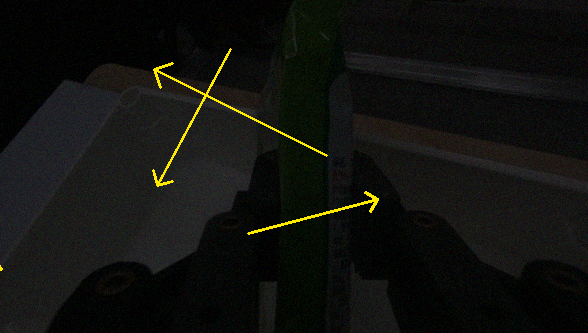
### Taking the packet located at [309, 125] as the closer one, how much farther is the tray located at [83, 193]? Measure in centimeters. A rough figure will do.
My estimate is 13 cm.

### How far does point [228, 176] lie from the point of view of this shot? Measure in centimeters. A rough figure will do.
I'd estimate 26 cm.

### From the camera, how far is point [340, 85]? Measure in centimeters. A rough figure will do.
That's 8 cm.

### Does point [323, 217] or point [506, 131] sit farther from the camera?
Point [506, 131] is further away.

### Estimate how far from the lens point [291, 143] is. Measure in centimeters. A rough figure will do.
Roughly 8 cm.

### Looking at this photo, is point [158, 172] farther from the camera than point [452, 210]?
Yes

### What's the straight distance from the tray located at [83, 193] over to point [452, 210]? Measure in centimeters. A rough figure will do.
Just about 24 cm.

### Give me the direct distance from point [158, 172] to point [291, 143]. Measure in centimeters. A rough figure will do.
My estimate is 21 cm.

